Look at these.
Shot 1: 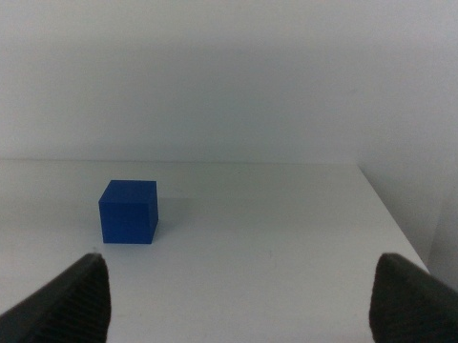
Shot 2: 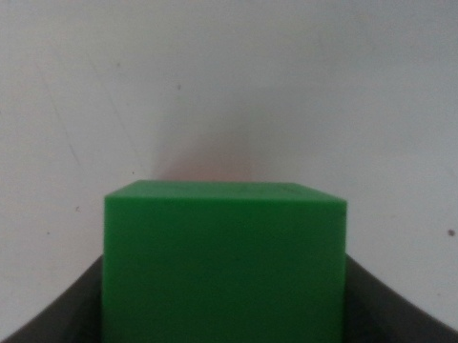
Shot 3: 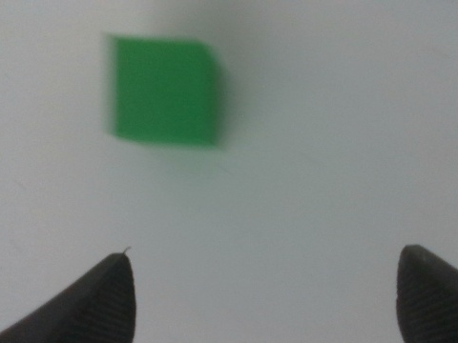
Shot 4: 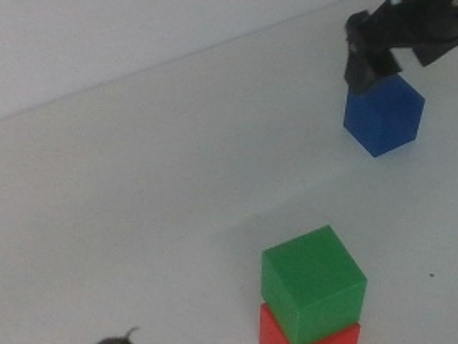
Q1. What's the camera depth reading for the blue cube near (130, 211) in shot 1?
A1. About 0.434 m.

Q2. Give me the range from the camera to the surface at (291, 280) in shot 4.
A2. About 0.448 m.

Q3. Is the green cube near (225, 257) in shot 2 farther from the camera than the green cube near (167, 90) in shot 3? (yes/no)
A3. No.

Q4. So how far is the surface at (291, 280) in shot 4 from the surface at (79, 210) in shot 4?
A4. About 0.247 m.

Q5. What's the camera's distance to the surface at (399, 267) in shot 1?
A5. About 0.106 m.

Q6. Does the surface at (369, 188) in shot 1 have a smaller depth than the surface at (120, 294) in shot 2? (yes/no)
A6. No.

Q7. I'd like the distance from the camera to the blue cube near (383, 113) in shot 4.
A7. About 0.626 m.

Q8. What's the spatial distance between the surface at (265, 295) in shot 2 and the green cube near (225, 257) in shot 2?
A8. About 0.012 m.

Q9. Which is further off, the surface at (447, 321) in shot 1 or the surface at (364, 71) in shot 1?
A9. The surface at (364, 71) in shot 1.

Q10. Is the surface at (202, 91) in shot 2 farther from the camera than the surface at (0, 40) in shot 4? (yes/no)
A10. No.

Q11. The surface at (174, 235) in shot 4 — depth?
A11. About 0.610 m.

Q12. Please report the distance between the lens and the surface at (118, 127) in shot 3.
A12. About 0.211 m.

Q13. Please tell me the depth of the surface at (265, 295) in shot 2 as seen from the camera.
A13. About 0.094 m.

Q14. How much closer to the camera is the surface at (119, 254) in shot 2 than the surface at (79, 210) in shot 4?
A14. 0.543 m.

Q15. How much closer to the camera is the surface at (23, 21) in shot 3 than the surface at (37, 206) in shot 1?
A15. 0.243 m.

